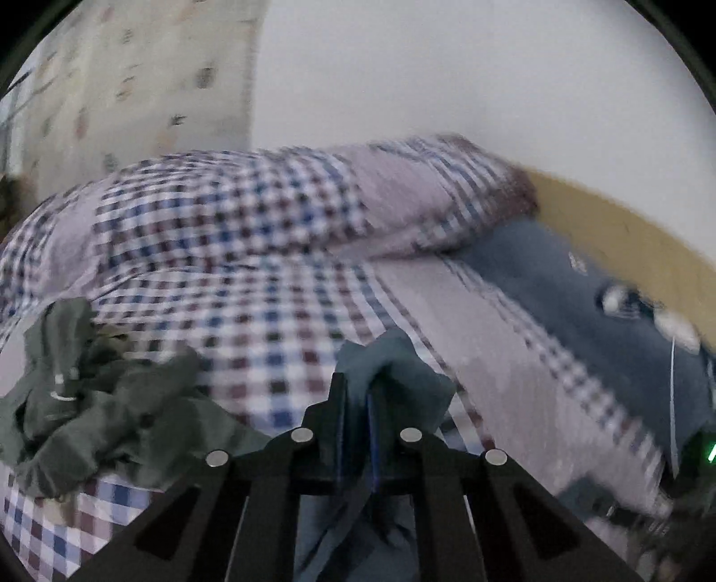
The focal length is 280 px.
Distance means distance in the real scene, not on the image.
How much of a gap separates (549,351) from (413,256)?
1.447 ft

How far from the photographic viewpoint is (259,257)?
1.926 feet

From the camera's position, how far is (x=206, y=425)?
23.4 cm

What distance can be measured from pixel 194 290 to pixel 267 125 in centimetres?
70.7

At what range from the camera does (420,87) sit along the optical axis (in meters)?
0.85

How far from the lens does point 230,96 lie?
0.69 m

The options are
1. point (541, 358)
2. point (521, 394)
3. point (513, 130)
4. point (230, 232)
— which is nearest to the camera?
point (521, 394)

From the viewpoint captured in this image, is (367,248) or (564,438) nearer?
(564,438)

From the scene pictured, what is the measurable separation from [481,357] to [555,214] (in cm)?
71.7

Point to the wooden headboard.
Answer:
(626, 224)

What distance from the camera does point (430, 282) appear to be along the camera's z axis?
64.0cm

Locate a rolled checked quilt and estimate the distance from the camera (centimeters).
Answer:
(277, 206), 55.2 centimeters

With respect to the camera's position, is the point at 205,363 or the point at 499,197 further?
the point at 499,197

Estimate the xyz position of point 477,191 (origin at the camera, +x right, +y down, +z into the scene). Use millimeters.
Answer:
(353, -338, 676)

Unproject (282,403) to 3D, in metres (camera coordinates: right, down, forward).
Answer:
(-0.083, 0.108, 0.302)

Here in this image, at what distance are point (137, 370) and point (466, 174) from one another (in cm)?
83.6

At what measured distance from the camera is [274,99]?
75.1 cm

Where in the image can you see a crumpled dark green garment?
[89,403]

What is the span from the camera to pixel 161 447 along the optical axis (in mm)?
187

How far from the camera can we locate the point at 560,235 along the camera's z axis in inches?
25.96
